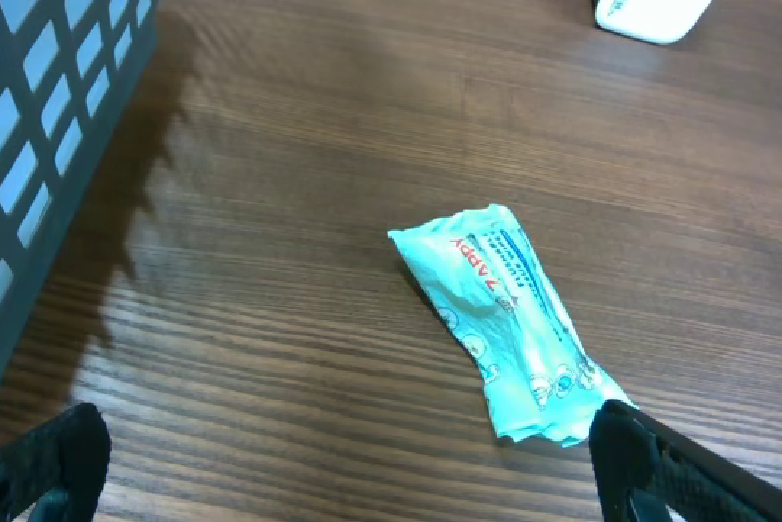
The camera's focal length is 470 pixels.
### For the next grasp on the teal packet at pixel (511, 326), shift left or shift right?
Right.

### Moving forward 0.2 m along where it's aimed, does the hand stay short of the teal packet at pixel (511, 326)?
No.

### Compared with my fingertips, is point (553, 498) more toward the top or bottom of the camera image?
Bottom.

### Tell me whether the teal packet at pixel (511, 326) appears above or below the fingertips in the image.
Above.

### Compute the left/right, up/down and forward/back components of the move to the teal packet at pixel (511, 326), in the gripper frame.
Right by 0.070 m / down by 0.043 m / forward by 0.101 m.

